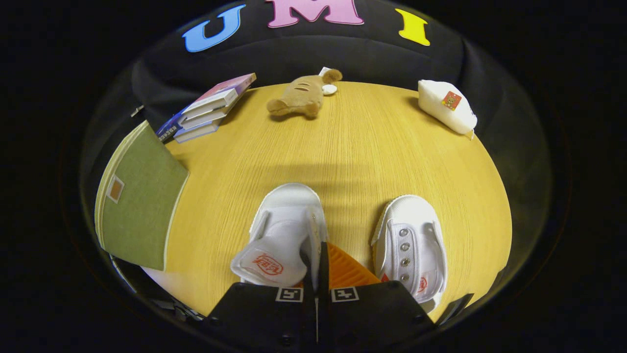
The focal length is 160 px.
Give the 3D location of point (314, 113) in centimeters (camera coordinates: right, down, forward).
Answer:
(-0.7, -17.0, 31.4)

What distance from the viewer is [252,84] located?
0.515 meters

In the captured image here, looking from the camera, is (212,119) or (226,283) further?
(212,119)

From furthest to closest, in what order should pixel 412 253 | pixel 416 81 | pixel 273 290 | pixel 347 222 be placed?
1. pixel 416 81
2. pixel 347 222
3. pixel 412 253
4. pixel 273 290

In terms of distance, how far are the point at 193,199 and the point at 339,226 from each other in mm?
274

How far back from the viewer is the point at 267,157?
0.278 metres

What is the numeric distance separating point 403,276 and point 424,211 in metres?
0.088

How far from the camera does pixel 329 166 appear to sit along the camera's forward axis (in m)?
0.253

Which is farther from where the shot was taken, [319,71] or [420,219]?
[319,71]

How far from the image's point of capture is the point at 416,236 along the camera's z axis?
0.447ft

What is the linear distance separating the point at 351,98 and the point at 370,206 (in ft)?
1.128

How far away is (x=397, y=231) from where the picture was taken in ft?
0.482

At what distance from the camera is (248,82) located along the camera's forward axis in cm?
37.4

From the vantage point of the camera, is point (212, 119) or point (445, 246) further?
point (212, 119)

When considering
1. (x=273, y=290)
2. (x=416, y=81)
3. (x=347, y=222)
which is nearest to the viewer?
(x=273, y=290)

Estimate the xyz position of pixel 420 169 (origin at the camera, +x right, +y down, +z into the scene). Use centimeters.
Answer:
(17.3, -2.5, 23.4)

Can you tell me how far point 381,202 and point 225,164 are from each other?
0.961ft

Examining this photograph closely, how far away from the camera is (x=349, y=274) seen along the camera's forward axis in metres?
0.089

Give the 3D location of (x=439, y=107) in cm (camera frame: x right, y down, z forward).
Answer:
(29.0, -20.8, 25.8)

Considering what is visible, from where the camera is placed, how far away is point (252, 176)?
0.847 feet

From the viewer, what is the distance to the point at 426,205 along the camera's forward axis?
0.517ft

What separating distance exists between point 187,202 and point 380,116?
1.526ft

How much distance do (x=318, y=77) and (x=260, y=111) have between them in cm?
19.5
